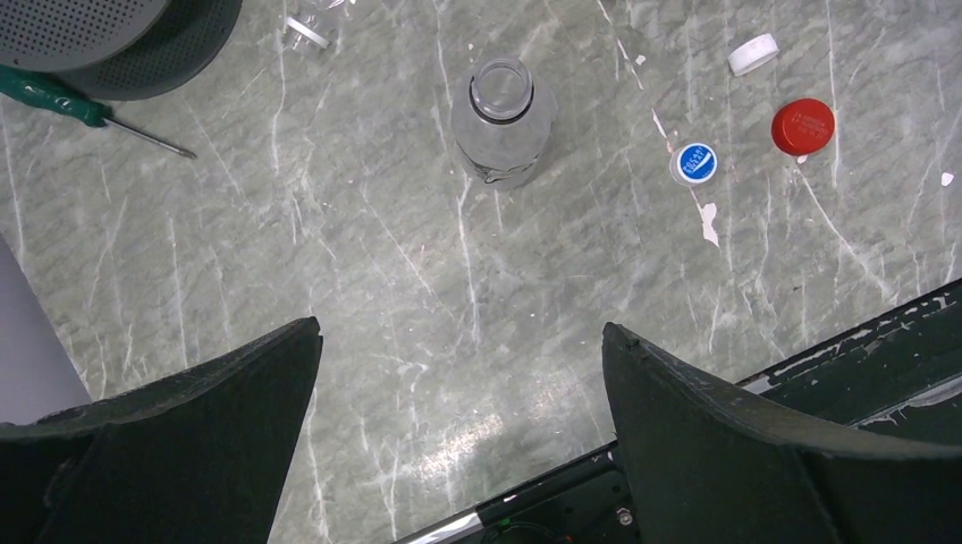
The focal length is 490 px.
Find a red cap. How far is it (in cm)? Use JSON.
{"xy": [803, 124], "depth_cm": 35.1}
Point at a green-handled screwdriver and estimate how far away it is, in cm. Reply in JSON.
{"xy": [28, 87], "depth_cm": 35.7}
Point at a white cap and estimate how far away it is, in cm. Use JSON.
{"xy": [759, 50], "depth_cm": 33.3}
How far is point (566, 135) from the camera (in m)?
0.370
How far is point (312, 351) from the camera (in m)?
0.143
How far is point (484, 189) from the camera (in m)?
0.374
